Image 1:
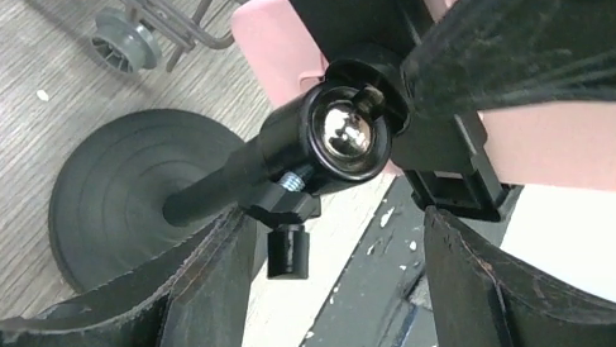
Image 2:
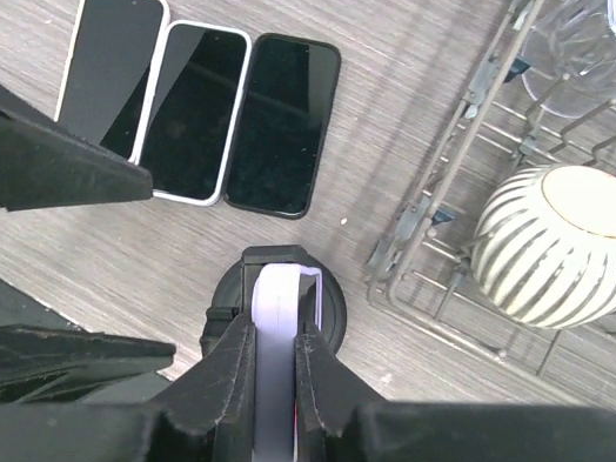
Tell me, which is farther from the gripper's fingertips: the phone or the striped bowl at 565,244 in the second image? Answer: the phone
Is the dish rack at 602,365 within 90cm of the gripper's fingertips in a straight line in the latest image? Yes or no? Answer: yes
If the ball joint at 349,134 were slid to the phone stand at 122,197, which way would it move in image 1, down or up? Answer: down
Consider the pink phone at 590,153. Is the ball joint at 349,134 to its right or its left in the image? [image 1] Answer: left
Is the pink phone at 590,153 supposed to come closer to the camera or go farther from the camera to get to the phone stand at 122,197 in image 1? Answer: farther
